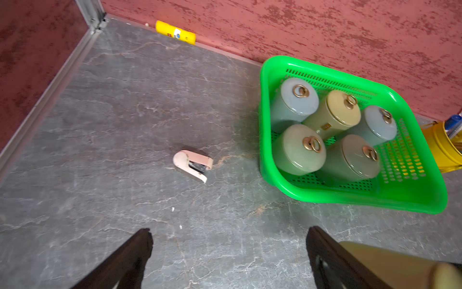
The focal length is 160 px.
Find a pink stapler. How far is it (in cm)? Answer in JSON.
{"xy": [193, 163], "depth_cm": 28.3}
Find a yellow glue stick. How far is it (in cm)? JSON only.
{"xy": [164, 28], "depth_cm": 41.0}
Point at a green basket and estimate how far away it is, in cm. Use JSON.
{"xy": [408, 187], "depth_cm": 34.3}
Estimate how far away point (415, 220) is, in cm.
38.7
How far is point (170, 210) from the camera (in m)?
0.267
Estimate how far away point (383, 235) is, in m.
0.350
